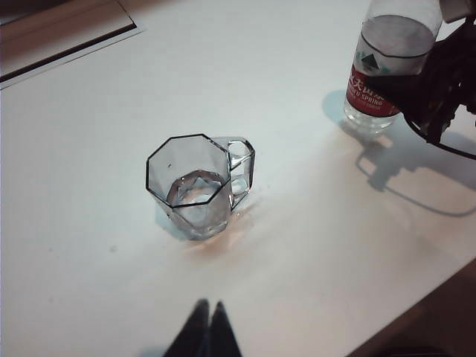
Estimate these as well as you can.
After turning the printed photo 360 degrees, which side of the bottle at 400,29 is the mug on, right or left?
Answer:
Left
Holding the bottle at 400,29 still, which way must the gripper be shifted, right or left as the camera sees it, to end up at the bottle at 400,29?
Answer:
Right
